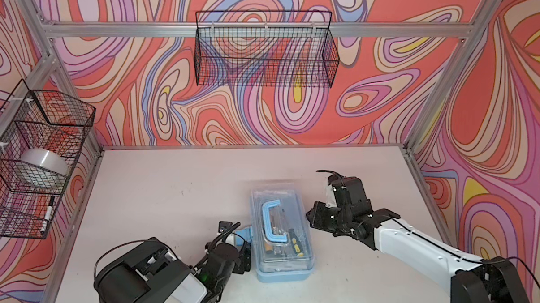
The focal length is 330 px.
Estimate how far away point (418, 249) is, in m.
0.546
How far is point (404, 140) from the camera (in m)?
1.277
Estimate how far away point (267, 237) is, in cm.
85.8
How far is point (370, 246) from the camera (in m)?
0.655
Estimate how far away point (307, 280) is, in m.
0.908
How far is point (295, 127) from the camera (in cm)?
122.3
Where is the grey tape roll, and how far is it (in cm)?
(45, 167), 73.0 cm
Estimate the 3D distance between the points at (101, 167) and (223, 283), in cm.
68.6
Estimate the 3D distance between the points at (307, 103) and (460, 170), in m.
0.519
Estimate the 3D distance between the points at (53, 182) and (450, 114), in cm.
116.6
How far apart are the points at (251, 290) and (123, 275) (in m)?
0.465
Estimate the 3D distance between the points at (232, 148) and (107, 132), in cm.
47.0
